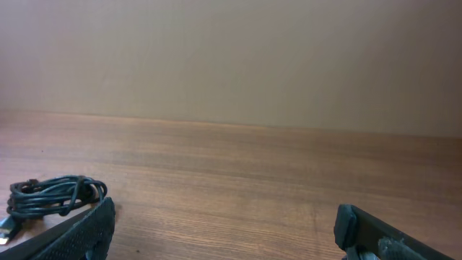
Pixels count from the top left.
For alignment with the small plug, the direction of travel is left.
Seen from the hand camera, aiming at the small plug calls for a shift down.
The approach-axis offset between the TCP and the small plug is 157 mm.
